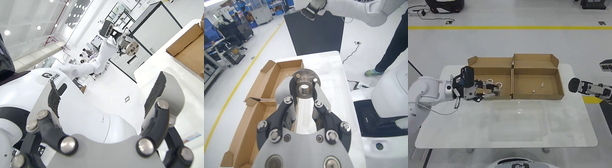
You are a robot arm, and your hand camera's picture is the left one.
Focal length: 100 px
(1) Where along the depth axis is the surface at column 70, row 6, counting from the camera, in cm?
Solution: Around 502.7 centimetres.
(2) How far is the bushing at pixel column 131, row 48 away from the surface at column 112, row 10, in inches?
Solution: Around 234.2 inches.
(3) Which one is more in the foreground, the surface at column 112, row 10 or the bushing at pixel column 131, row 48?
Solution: The bushing at pixel column 131, row 48.
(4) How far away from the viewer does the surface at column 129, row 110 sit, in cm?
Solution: Around 187.5 centimetres.
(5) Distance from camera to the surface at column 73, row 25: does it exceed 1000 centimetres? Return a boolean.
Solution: False
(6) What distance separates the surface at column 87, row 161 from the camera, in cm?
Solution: Around 5.5 centimetres.
